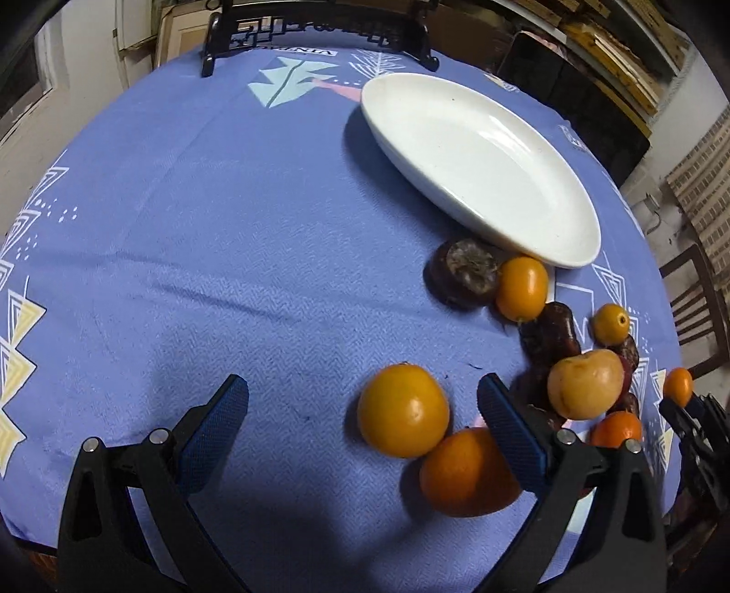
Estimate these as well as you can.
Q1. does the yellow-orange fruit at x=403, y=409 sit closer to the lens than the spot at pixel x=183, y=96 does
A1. Yes

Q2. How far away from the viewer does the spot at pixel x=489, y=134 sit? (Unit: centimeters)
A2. Approximately 25.4 centimeters

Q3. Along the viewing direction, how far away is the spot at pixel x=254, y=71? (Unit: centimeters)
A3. Approximately 24.1 centimeters

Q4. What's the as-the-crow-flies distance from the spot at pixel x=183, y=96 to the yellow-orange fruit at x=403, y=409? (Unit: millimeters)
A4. Approximately 351 millimeters

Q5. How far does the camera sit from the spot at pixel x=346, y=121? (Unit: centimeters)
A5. Approximately 21.2 centimeters

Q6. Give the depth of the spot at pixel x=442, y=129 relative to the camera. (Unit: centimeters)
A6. Approximately 22.8 centimeters

